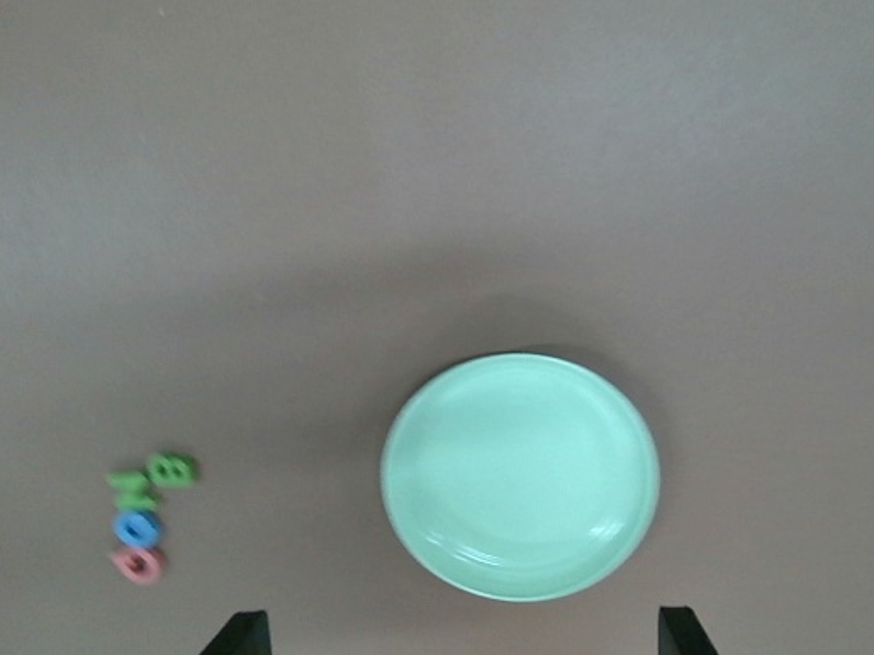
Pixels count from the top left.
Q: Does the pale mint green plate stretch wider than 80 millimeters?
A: yes
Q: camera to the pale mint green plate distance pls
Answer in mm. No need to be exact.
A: 498 millimeters
